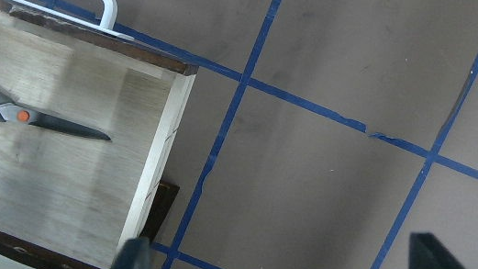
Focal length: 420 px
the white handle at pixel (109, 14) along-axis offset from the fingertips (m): 0.20
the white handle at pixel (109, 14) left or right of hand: left
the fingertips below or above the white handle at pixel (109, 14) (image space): below
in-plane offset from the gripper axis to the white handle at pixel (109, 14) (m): left 0.12, then up 0.10
